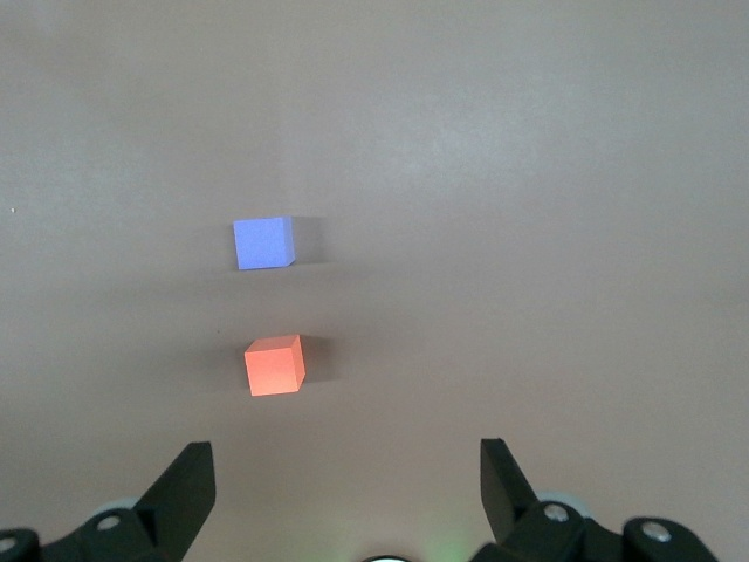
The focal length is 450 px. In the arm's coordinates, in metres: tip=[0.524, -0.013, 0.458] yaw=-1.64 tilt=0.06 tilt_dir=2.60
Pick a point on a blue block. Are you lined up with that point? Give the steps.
Blue block: pixel (263, 240)
Where the gripper would land: (375, 269)
Offset right in the picture ≈ -0.133 m
Offset up in the picture ≈ 0.045 m
Picture right, in the arm's axes = (cos(yaw), sin(yaw)) = (cos(-1.64), sin(-1.64)) = (-0.069, -0.998)
Picture up, in the arm's axes = (-sin(yaw), cos(yaw)) = (0.998, -0.069)
Move = offset right · picture right + offset up · picture up = -0.133 · (-0.069, -0.998) + 0.045 · (0.998, -0.069) = (0.054, 0.130) m
Goal = tip + move = (0.524, -0.013) + (0.054, 0.130) = (0.578, 0.117) m
Length of the move = √(0.054² + 0.130²) = 0.141 m
Lined up (within 0.02 m)? 0.141 ≥ 0.02, so no
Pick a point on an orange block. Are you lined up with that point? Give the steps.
Orange block: pixel (274, 360)
Where the gripper would land: (375, 269)
Offset right in the picture ≈ -0.130 m
Offset up in the picture ≈ -0.108 m
Picture right, in the arm's axes = (cos(yaw), sin(yaw)) = (cos(-1.64), sin(-1.64)) = (-0.069, -0.998)
Picture up, in the arm's axes = (-sin(yaw), cos(yaw)) = (0.998, -0.069)
Move = offset right · picture right + offset up · picture up = -0.130 · (-0.069, -0.998) + (-0.108) · (0.998, -0.069) = (-0.099, 0.137) m
Goal = tip + move = (0.524, -0.013) + (-0.099, 0.137) = (0.425, 0.124) m
Length of the move = √((-0.099)² + 0.137²) = 0.169 m
Lined up (within 0.02 m)? 0.169 ≥ 0.02, so no
